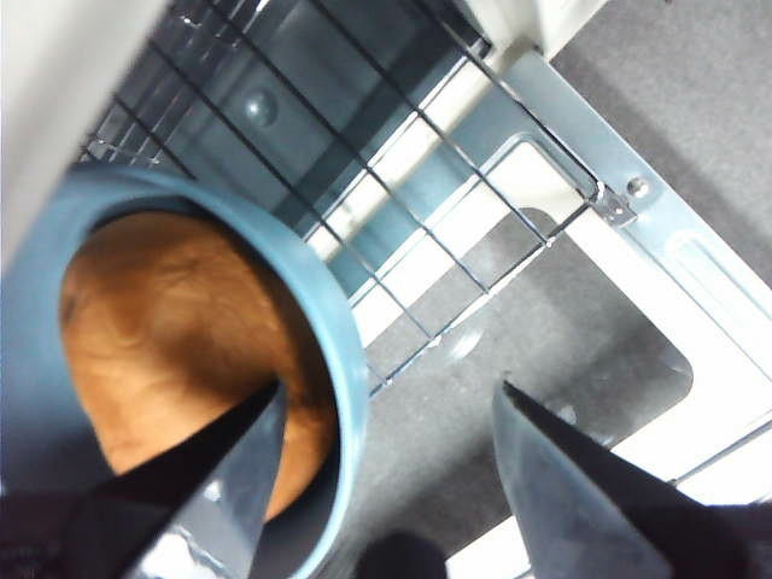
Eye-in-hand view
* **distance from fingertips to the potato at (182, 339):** 5.3 cm
